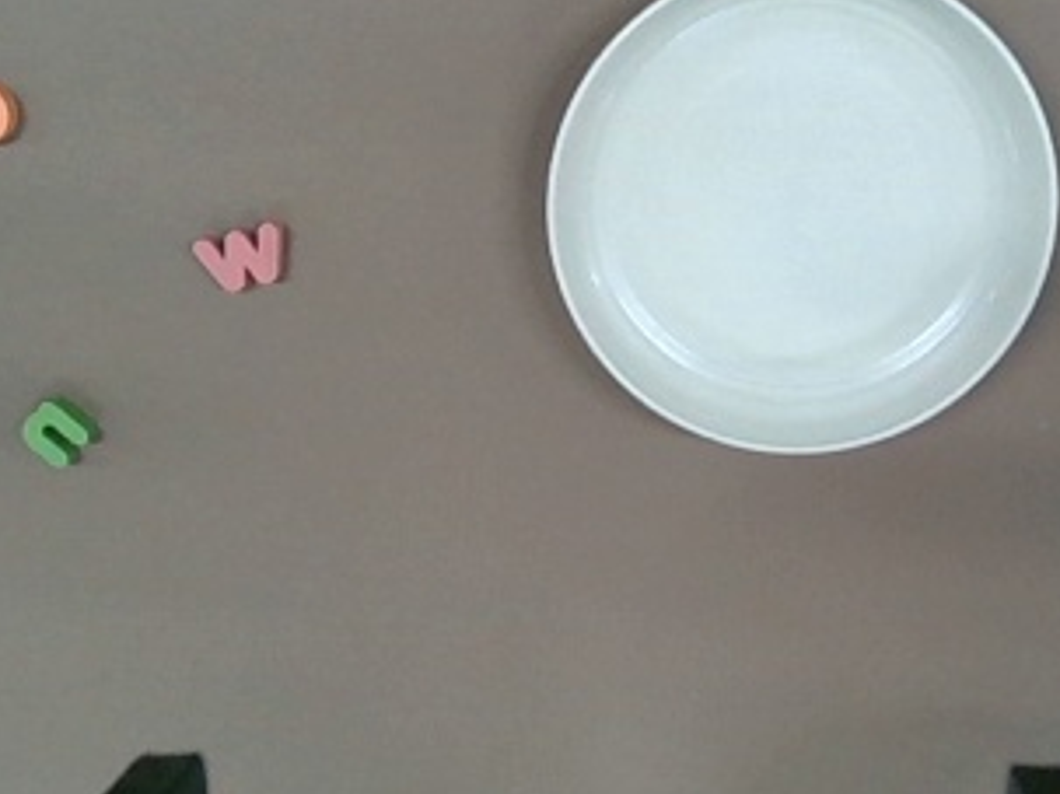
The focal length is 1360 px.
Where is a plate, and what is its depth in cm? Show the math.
Pixel: (806, 166)
Opposite edges: (621, 383), (982, 22)
Size in pixels = √((982 − 621)² + (383 − 22)²) = 511 px
Real size ≈ 19.8 cm
Depth = focal length × real size / size in pixels = 1360 × 19.8 / 511 = 52.7 cm
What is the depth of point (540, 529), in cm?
58.7
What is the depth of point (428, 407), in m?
0.57
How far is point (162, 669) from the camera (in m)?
0.61
